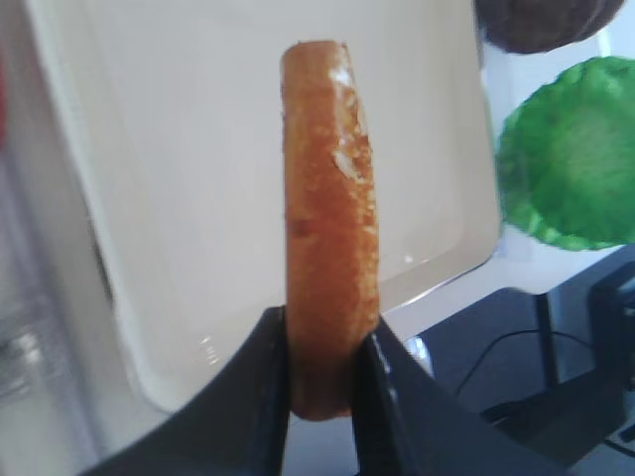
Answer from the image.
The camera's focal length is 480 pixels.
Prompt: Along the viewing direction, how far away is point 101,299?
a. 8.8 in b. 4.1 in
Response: a

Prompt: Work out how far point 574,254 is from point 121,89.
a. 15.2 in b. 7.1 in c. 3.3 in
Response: a

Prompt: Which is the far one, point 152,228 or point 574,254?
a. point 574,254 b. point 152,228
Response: a

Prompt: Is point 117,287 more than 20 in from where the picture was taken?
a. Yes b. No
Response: b

